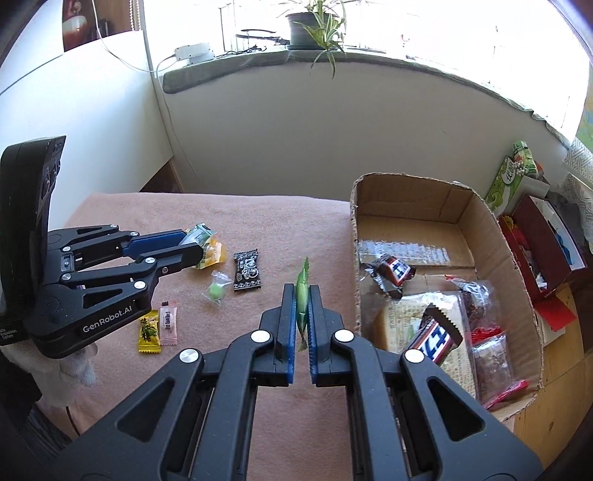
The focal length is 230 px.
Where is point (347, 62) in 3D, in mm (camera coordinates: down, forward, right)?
(-428, 446, 123)

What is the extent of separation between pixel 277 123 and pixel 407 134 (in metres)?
0.377

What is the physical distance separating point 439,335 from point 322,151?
61.4 cm

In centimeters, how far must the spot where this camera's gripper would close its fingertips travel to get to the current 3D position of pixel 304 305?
2.2

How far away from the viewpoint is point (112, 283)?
99 millimetres

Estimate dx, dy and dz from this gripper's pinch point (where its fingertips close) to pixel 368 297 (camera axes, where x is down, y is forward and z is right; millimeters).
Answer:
(13, 36, 53)

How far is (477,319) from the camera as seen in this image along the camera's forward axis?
0.495 ft

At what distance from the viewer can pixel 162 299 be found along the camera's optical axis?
214 mm

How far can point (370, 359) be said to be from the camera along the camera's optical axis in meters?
0.065

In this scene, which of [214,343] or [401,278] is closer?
[401,278]

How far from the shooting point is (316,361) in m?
0.071

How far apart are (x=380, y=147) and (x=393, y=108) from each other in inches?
4.93

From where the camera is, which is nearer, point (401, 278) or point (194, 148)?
point (401, 278)

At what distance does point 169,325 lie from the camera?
7.56 inches

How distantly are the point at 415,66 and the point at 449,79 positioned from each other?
10.4cm

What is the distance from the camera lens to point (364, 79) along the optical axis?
0.470 m

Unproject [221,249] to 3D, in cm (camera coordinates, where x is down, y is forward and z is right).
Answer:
(1.9, 24.7, -8.7)

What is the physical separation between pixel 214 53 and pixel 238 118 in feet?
0.957

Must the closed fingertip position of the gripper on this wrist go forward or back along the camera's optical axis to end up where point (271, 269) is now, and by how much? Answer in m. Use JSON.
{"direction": "forward", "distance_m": 0.110}

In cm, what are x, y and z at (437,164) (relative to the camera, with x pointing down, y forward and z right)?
(-21.6, 60.0, 43.8)

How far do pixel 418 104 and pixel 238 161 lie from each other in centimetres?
58.3

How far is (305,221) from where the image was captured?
0.931ft

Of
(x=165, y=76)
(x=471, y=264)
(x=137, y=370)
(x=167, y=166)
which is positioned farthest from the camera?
(x=167, y=166)

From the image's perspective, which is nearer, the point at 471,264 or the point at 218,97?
the point at 471,264

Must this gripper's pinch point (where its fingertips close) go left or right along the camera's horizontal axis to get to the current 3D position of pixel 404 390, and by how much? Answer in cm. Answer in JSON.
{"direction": "right", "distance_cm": 3.4}

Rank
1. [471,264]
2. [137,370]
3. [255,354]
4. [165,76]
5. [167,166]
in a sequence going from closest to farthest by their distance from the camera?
[255,354]
[137,370]
[471,264]
[165,76]
[167,166]

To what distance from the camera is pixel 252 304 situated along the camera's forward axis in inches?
8.34
